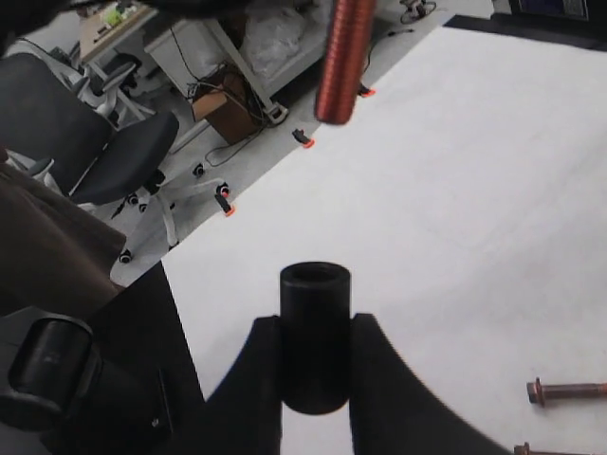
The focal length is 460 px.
pixel (229,188) depth: 2.41 meters
lens-to-sleeve seen at (316,347) distance: 0.11 meters
camera-to-pixel (48,87) distance: 2.38 meters
real distance the sleeve seen at (316,347) to pixel (116,425): 0.47 meters
pixel (394,18) minus pixel (272,290) depth: 1.98 meters
pixel (116,425) depth: 0.49 meters
measured depth of pixel (385,300): 0.48 meters
